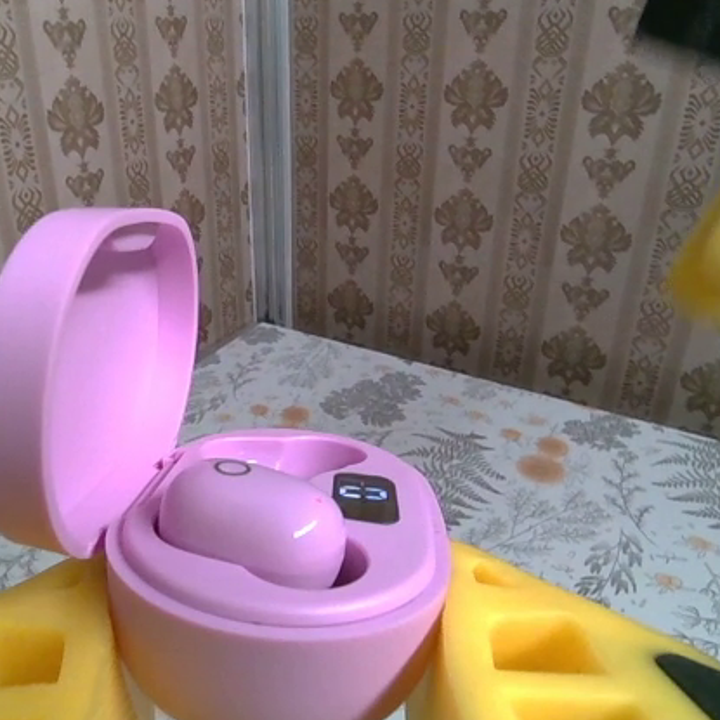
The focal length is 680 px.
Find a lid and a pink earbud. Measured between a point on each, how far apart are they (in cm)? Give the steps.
Lid: at (85, 358), depth: about 8.7 cm
Pink earbud: at (254, 517), depth: about 6.9 cm
Gap across the image: about 2.7 cm
Depth gap = 8.7 - 6.9 = 1.8 cm
Straight-line distance = sqrt(gap across the image^2 + depth gap^2) = sqrt(2.7^2 + 1.8^2) = 3.2 cm
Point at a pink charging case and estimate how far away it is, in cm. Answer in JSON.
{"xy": [262, 665], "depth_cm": 6.3}
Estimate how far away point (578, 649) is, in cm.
6.7
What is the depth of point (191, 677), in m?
0.066
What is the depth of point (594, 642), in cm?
6.5
